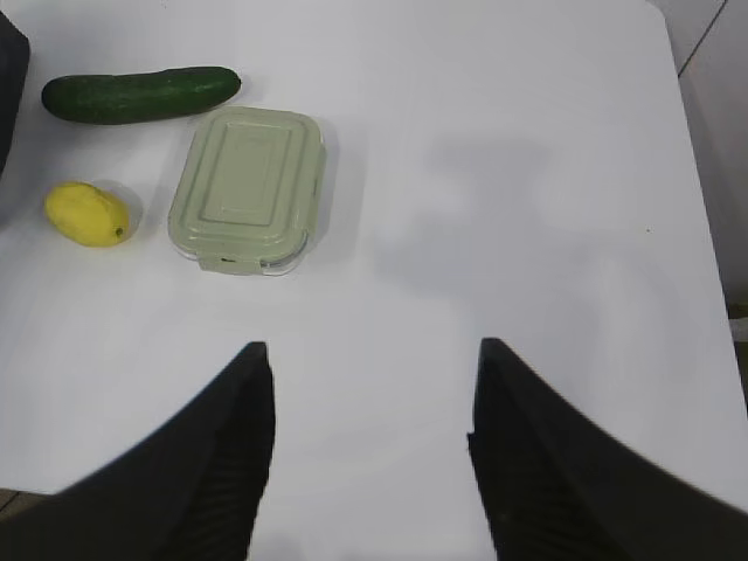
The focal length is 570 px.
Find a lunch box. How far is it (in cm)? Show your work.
Pixel: (248, 187)
Endpoints: (180, 182), (319, 201)
Size in pixels = sqrt((319 - 180)^2 + (201 - 182)^2) = 140 px
True size: about 10.7 cm
Distance = focal length * true size / size in pixels = 570 * 10.7 / 140 = 43.6 cm
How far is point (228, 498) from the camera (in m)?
0.09
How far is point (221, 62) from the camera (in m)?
0.58
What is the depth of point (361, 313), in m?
0.46
